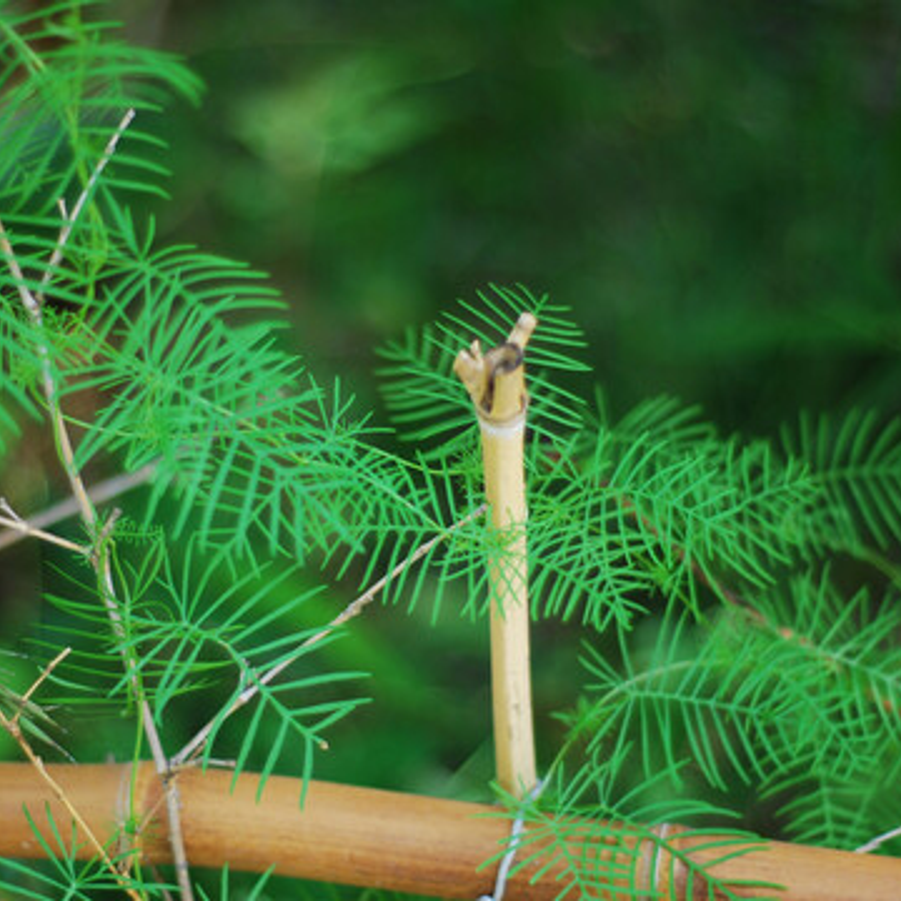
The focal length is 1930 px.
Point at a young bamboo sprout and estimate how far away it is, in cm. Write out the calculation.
Location: (511, 534)
Edges: (516, 794), (521, 314)
Size in pixels = √((521 - 516)² + (794 - 314)²) = 480 px
Actual size ≈ 18.3 cm
Depth = focal length · actual size / size in pixels = 1930 · 18.3 / 480 = 73.6 cm
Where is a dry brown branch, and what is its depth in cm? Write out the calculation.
Location: (316, 639)
Edges: (171, 764), (484, 509)
Size in pixels = √((484 - 171)² + (764 - 509)²) = 404 px
Actual size ≈ 15.9 cm
Depth = focal length · actual size / size in pixels = 1930 · 15.9 / 404 = 76.0 cm
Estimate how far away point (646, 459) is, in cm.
80.7
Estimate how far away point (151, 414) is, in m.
0.69
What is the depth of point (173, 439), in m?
0.68
